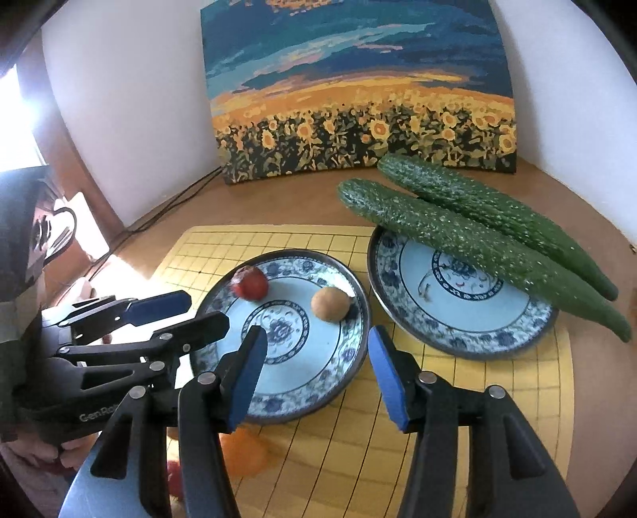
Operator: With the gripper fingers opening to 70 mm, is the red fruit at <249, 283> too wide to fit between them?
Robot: no
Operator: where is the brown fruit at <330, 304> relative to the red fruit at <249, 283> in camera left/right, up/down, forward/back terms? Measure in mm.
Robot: 63 to the right, then 12 down, then 25 back
